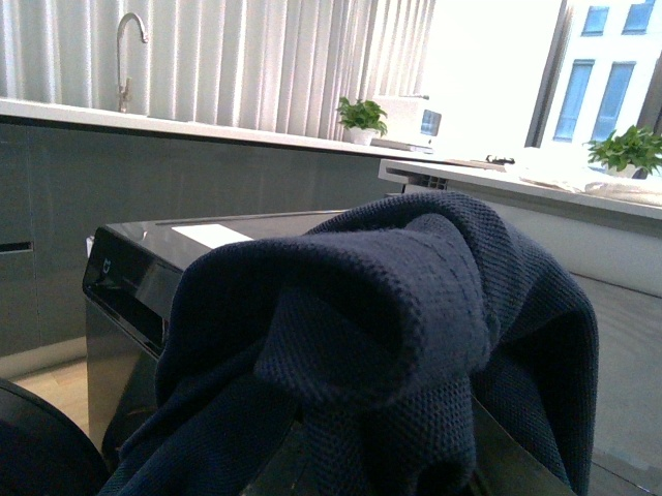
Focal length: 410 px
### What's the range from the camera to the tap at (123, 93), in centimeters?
Roughly 153.5 cm

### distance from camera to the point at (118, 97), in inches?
Roughly 61.3 in

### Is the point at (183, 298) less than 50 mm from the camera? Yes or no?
No

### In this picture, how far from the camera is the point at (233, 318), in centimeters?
Roughly 9.4 cm

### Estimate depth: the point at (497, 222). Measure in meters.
Roughly 0.077 m

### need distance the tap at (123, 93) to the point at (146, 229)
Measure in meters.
Roughly 1.324 m

